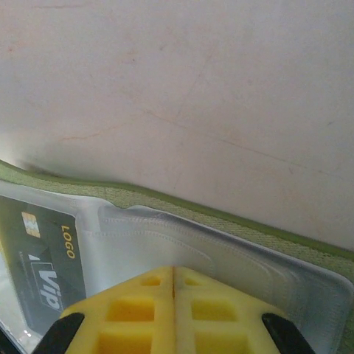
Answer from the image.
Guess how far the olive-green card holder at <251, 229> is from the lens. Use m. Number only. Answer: 0.078
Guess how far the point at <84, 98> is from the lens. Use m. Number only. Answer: 0.102
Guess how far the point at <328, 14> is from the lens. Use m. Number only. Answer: 0.054
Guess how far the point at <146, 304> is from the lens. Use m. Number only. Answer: 0.072
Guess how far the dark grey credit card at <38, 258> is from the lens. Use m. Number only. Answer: 0.125
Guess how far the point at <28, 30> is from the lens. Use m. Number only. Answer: 0.108
